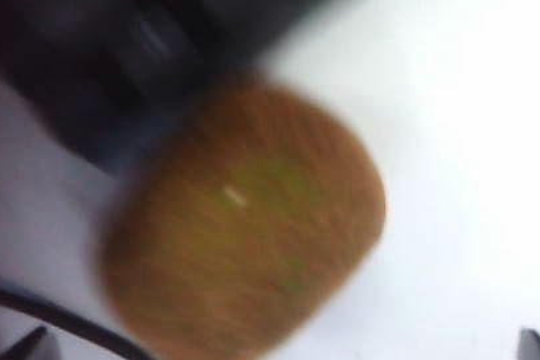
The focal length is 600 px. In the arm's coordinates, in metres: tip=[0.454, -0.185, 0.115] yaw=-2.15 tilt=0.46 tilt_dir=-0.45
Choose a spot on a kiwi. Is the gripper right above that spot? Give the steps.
Kiwi: pixel (245, 221)
Where the gripper would land: (309, 265)
Offset right in the picture ≈ -0.012 m
Offset up in the picture ≈ 0.010 m
Picture right, in the arm's axes = (cos(yaw), sin(yaw)) = (cos(-2.15), sin(-2.15)) = (-0.547, -0.837)
Picture up, in the arm's axes = (-sin(yaw), cos(yaw)) = (0.837, -0.547)
Move = offset right × picture right + offset up × picture up = -0.012 × (-0.547, -0.837) + 0.010 × (0.837, -0.547) = (0.015, 0.005) m
Target = tip + move = (0.454, -0.185) + (0.015, 0.005) = (0.469, -0.180) m
Length of the move = √(0.015² + 0.005²) = 0.016 m
Lined up (within 0.02 m)? 0.016 < 0.02, so yes
